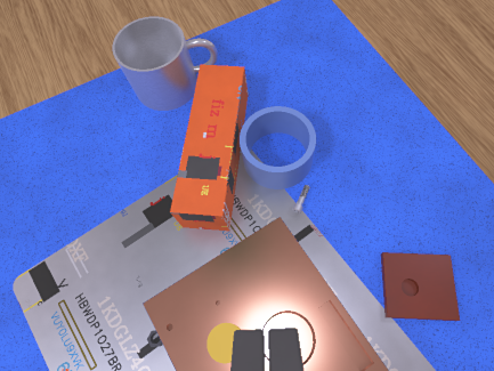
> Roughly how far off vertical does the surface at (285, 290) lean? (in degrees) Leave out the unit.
90
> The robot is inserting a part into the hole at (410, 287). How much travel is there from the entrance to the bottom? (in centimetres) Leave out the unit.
0.6
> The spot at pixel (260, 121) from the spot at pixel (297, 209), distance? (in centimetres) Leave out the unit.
12.0
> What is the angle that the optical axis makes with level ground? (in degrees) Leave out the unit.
65
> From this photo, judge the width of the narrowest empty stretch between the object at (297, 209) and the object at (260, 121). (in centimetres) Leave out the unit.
0.9
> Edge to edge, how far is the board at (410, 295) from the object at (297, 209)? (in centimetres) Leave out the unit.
10.4
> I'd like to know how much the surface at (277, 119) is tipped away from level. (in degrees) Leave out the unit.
90
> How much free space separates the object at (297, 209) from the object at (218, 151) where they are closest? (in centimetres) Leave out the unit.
7.3
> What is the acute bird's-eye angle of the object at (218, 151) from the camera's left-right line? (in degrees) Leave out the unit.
84
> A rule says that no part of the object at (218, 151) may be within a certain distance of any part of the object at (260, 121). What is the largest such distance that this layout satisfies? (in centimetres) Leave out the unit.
0.5
